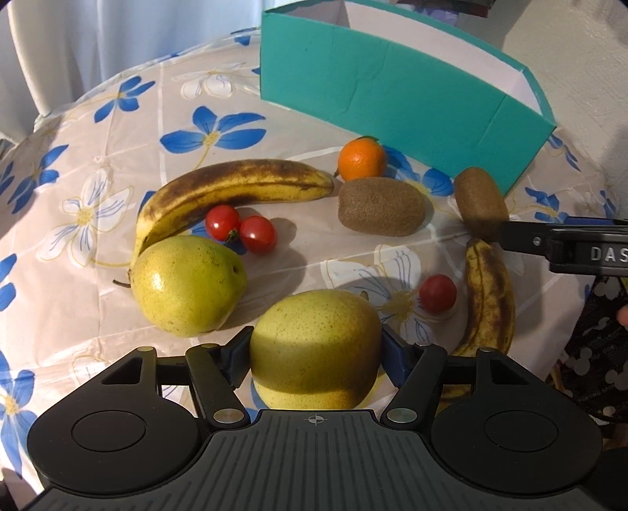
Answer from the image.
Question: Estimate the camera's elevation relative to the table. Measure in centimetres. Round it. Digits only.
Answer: 19

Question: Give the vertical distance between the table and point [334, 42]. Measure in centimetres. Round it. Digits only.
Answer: 9

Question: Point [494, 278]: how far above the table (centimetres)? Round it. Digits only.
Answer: 3

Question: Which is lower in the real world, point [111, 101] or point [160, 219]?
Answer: point [111, 101]

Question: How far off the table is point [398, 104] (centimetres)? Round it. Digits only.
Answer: 5

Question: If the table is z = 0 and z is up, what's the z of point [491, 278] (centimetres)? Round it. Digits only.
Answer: 3

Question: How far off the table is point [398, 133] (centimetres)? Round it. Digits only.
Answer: 2

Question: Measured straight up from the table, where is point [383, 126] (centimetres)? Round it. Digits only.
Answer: 2

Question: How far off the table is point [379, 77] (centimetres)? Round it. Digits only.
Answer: 7

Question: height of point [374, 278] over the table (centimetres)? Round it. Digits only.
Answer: 0

